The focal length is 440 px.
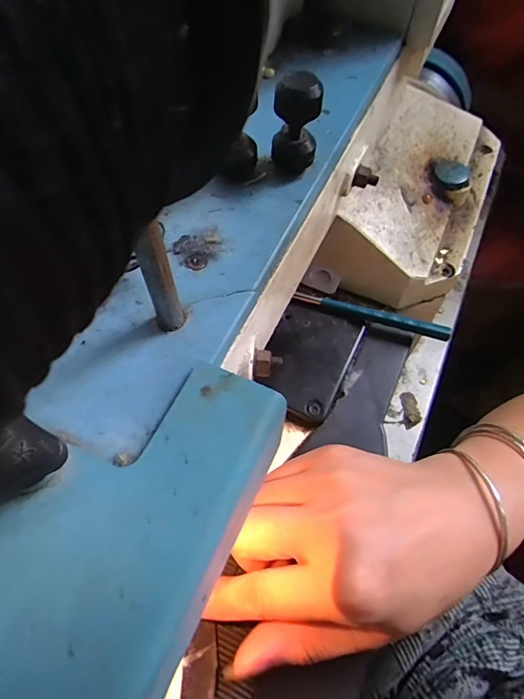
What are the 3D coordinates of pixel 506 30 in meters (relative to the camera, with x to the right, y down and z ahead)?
(0.470, -0.612, 0.843)

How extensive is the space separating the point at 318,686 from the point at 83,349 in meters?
0.178

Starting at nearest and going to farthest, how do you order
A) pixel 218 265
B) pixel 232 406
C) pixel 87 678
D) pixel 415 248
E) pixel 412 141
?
pixel 87 678 → pixel 232 406 → pixel 218 265 → pixel 415 248 → pixel 412 141

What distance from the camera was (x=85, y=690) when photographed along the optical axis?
9.6cm

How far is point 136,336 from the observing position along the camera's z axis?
0.145m

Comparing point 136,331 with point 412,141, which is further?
point 412,141

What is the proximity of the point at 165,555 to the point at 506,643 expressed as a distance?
0.464 meters

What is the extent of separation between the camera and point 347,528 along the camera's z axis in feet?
0.569

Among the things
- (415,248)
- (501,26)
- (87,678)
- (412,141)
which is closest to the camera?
(87,678)

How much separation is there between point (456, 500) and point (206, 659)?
0.133 meters

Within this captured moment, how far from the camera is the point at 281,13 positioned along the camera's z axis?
8.55 inches

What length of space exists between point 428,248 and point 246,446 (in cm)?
21.2

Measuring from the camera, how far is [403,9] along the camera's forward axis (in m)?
0.233

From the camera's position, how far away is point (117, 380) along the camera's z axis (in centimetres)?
13.8

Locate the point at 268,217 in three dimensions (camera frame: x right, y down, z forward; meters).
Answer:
(0.003, -0.052, 0.174)

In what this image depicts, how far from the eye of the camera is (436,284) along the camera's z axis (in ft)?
0.923

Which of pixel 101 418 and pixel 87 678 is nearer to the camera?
pixel 87 678

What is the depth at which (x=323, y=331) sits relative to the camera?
274 mm

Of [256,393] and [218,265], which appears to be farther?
[218,265]

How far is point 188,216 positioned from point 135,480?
101 millimetres

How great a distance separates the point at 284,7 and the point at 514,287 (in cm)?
91.7

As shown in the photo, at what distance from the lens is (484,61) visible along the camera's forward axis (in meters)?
0.952

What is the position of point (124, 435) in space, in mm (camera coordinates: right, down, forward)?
(-40, 25, 129)
